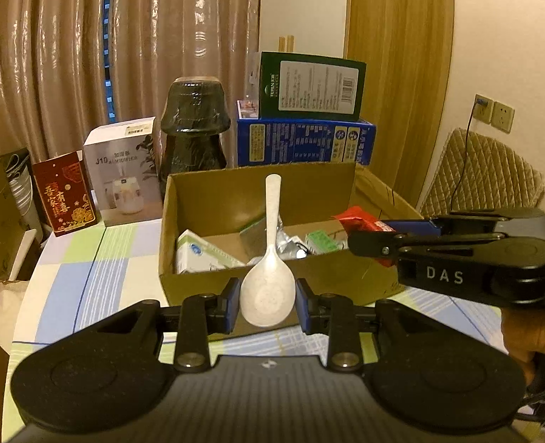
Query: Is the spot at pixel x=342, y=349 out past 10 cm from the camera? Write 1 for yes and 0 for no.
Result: 0
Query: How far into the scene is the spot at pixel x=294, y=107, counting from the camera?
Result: 45.2 cm from the camera.
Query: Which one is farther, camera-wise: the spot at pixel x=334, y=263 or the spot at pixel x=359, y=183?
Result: The spot at pixel x=359, y=183 is further.
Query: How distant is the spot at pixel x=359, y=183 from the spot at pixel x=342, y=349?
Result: Somewhere around 42.9 cm.
